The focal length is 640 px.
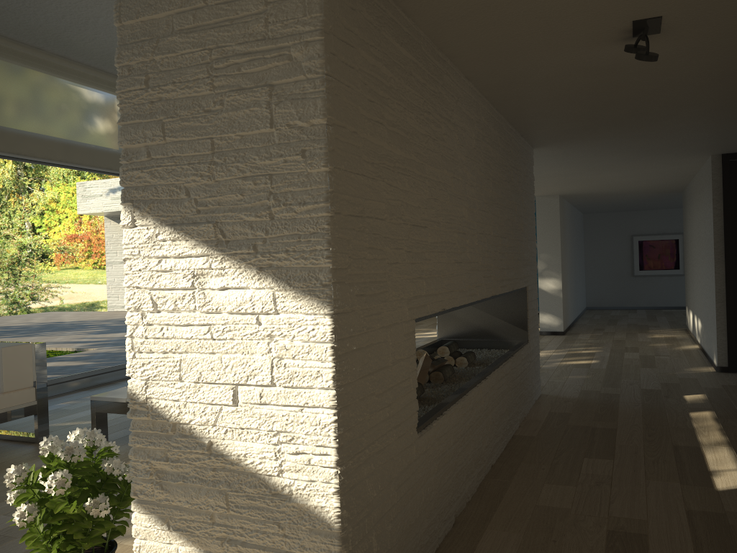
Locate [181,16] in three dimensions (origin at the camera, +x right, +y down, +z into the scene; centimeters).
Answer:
(-53, -71, 181)

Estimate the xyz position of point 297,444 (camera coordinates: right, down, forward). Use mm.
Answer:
(-188, 468, 1695)

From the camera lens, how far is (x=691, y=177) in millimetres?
7365

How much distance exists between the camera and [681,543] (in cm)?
238

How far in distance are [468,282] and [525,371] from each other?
5.46 feet

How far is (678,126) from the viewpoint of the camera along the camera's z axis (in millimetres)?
4380

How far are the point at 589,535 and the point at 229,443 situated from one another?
60.3 inches

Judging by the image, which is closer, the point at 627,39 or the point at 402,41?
the point at 402,41

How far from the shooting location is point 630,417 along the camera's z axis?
426 centimetres

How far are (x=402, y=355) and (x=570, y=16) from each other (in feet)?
4.49

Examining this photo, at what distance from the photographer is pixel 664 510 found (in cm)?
269

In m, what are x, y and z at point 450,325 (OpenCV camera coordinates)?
(0.62, 0.44, 4.84)

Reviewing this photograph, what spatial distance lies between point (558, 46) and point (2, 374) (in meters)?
3.61

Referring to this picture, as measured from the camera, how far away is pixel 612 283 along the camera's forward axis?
12828 millimetres

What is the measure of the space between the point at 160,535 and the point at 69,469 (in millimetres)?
386

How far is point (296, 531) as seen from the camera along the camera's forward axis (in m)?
1.69

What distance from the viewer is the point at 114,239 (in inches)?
252

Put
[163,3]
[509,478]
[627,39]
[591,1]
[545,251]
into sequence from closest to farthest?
[163,3] → [591,1] → [627,39] → [509,478] → [545,251]

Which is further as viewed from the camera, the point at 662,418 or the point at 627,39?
the point at 662,418

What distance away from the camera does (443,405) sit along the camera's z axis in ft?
8.62

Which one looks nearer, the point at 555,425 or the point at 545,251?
the point at 555,425

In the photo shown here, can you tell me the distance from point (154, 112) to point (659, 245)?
40.5ft

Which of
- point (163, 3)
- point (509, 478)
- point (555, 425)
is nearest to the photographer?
point (163, 3)
